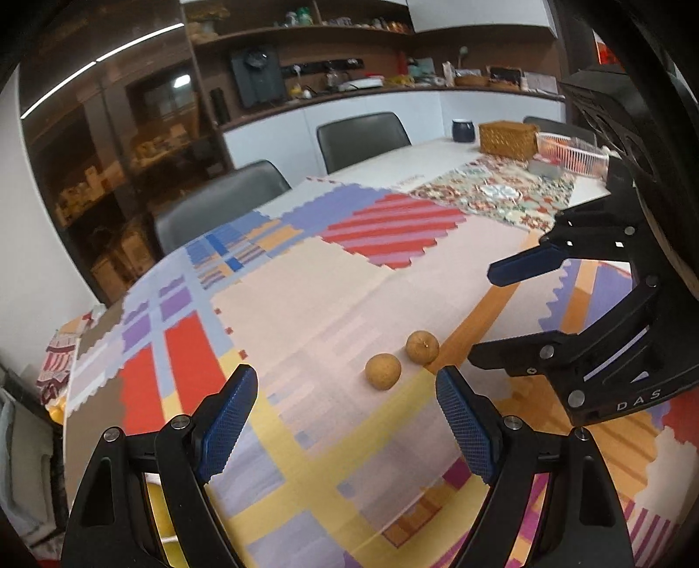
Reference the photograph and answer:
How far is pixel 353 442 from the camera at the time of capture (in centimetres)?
17.3

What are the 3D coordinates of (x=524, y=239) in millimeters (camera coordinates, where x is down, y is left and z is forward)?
(-80, -244, 306)

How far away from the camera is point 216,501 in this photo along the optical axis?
14.5 cm

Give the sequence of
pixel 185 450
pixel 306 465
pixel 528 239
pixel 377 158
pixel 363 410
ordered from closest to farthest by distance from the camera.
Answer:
1. pixel 185 450
2. pixel 306 465
3. pixel 363 410
4. pixel 528 239
5. pixel 377 158

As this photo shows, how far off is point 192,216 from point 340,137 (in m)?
0.572

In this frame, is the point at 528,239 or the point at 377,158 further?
the point at 377,158

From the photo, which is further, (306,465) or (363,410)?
(363,410)

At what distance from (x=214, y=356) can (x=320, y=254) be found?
19.6cm

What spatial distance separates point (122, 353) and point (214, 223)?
1.279ft

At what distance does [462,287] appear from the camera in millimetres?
267

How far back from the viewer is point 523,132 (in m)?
0.521

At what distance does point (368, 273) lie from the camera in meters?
0.316

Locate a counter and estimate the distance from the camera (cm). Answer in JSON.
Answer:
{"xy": [393, 94], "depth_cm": 123.1}

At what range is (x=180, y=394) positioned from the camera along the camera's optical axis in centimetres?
23.2

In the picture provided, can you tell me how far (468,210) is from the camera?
0.391 meters

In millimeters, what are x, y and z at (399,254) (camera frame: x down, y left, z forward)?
(-54, -68, 333)

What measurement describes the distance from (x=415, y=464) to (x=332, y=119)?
136.9cm

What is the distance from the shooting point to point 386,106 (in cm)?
124.5
